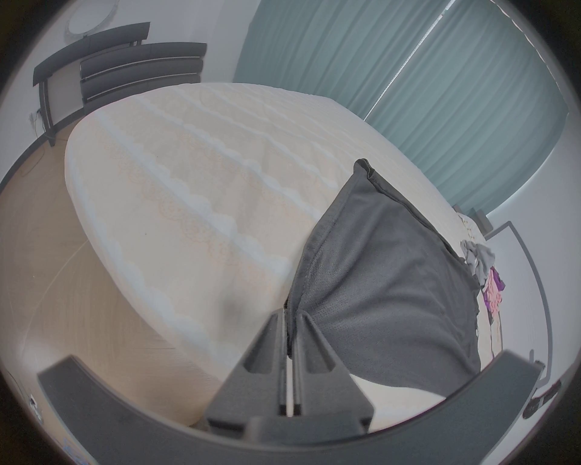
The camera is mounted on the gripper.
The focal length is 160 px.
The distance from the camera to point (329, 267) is 14.3 centimeters.
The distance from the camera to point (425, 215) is 37.2 centimeters.
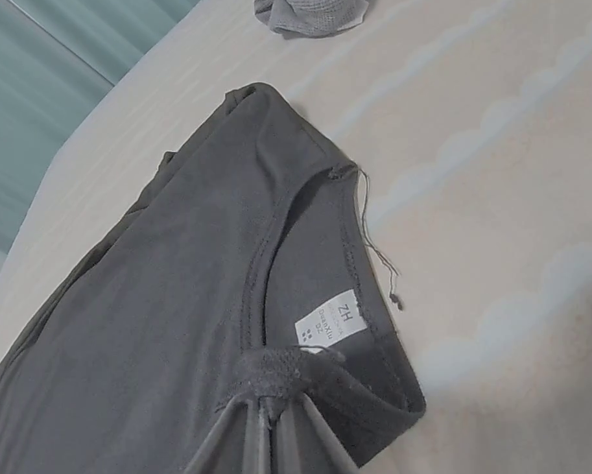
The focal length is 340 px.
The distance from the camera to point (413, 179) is 16.3 centimeters.
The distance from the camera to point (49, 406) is 23.6 centimeters.
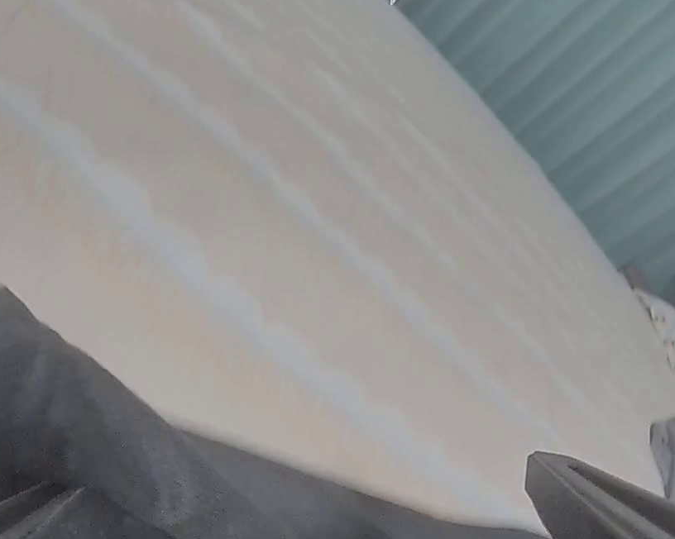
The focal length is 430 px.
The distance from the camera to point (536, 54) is 118.0 centimeters.
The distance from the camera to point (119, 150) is 15.8 centimeters.
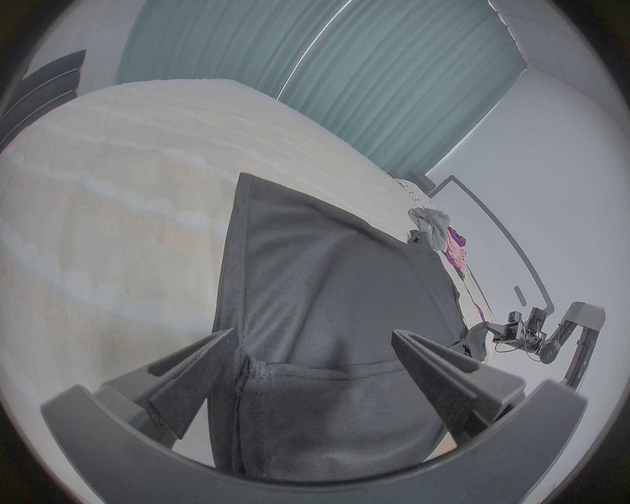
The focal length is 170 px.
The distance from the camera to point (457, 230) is 121.7 centimeters.
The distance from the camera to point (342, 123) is 123.8 centimeters.
